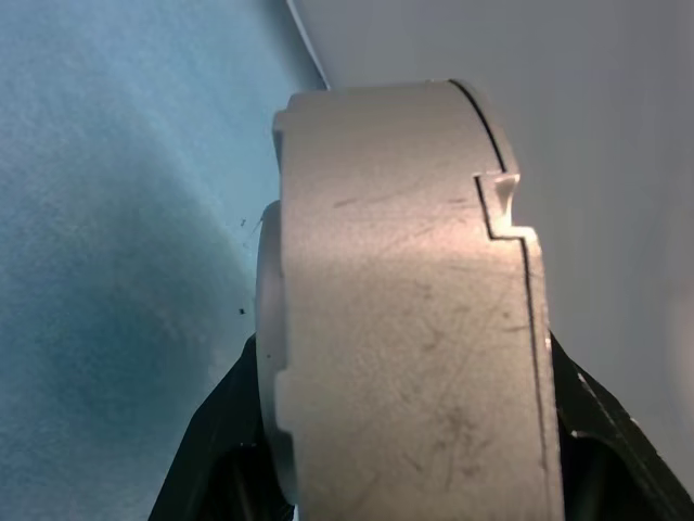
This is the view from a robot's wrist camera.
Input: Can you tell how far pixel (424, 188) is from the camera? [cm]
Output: 6.3 cm.
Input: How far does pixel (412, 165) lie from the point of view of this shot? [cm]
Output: 6.5 cm.
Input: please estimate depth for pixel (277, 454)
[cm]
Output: 6.4 cm.
